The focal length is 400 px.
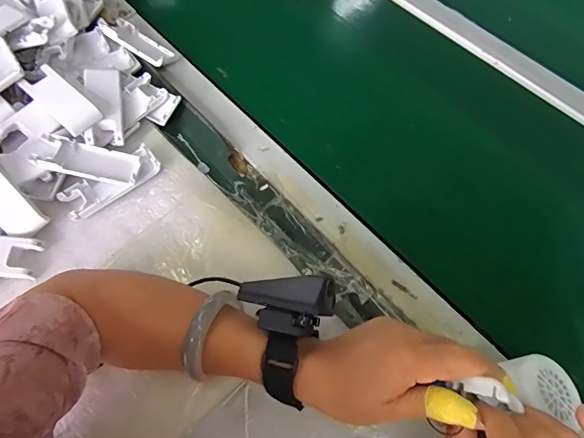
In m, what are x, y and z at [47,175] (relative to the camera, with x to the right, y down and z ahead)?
(-0.255, -0.045, 0.417)

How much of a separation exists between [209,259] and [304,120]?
484mm

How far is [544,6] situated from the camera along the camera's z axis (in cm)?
75.5

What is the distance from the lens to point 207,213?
0.412 meters

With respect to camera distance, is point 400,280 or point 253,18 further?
point 253,18

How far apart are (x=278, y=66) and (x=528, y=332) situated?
0.556 metres

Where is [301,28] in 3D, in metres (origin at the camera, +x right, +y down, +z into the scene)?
(0.016, -0.326, 0.686)

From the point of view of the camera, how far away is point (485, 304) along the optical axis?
0.442 meters

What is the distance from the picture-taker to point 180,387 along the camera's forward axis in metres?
0.336

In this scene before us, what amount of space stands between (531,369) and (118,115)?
46.4 centimetres

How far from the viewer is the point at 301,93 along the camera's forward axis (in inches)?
29.96

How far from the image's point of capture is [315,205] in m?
0.431

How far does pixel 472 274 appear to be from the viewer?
1.498ft

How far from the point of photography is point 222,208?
16.34 inches

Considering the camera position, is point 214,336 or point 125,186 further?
point 125,186

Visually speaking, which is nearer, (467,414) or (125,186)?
(467,414)

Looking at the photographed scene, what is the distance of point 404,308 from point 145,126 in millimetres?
348

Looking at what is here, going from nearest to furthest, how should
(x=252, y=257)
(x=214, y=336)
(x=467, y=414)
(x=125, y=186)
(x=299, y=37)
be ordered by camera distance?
(x=467, y=414)
(x=214, y=336)
(x=252, y=257)
(x=125, y=186)
(x=299, y=37)

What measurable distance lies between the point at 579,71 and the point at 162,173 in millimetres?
804

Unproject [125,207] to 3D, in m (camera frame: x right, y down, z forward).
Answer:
(-0.175, -0.012, 0.422)

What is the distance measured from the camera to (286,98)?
2.469ft

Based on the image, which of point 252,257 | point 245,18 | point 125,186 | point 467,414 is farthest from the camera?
point 245,18

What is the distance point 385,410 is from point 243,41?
0.580 meters
